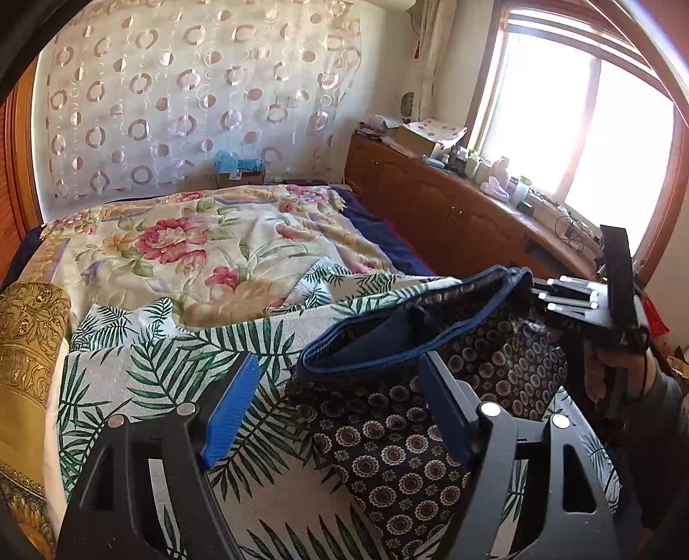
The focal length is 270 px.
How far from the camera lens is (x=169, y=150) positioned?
1234 mm

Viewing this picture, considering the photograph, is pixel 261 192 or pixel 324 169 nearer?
pixel 261 192

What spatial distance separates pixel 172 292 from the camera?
0.547 meters

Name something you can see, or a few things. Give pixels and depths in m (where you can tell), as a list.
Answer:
- floral bedspread (223, 241): 0.760 m
- grey sleeve (664, 409)
- palm-leaf sheet (142, 369): 0.166 m

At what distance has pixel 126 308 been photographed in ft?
1.524

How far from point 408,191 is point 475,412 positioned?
1.606m

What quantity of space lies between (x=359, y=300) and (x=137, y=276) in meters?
0.604

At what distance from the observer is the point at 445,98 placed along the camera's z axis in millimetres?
1398

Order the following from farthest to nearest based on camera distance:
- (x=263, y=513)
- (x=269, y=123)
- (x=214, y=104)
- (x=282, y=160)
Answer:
(x=282, y=160) > (x=269, y=123) > (x=214, y=104) > (x=263, y=513)

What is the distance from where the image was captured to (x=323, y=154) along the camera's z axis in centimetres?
176.7

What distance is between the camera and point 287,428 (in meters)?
0.168

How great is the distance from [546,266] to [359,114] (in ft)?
5.328

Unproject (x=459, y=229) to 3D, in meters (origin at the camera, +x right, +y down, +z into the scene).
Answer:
(0.635, -0.313, 1.256)

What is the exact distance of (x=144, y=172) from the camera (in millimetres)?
1219

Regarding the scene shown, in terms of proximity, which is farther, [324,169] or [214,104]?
[324,169]

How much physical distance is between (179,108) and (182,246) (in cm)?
113.2

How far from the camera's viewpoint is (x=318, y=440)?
153 mm

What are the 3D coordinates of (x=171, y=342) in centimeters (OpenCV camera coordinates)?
(-14.2, 4.5, 19.4)
